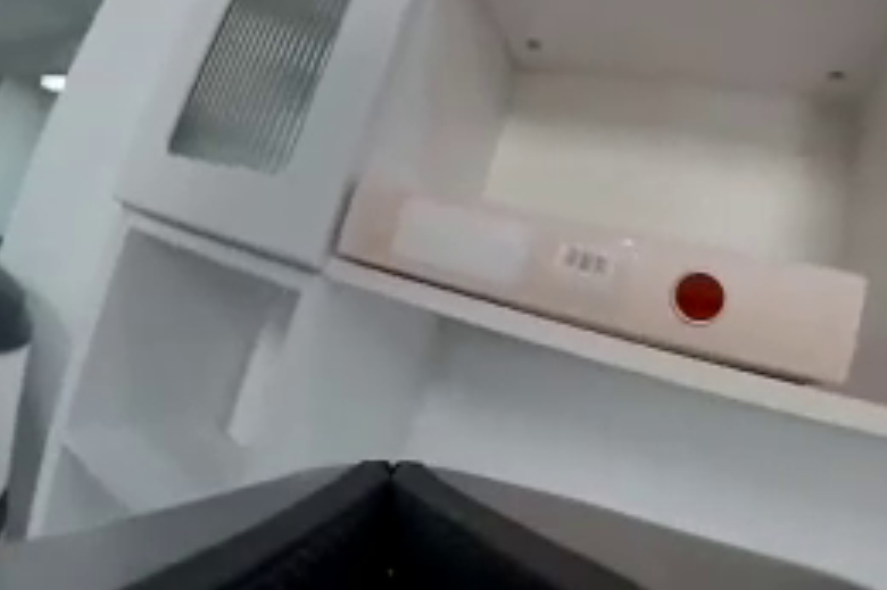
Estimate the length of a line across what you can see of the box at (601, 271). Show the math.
Actual size: about 5.5 cm
Edge pixels: (591, 329), (610, 229)
Size in pixels = sqrt((610 - 591)^2 + (329 - 229)^2) = 102 px
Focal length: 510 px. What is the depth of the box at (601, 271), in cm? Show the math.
Distance from the camera = focal length * actual size / size in pixels = 510 * 5.5 / 102 = 27.5 cm
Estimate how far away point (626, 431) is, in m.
0.450
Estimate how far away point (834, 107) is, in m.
0.422
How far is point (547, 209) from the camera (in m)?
0.538
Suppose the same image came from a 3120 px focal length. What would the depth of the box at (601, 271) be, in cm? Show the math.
Distance from the camera = focal length * actual size / size in pixels = 3120 * 5.5 / 102 = 168.2 cm
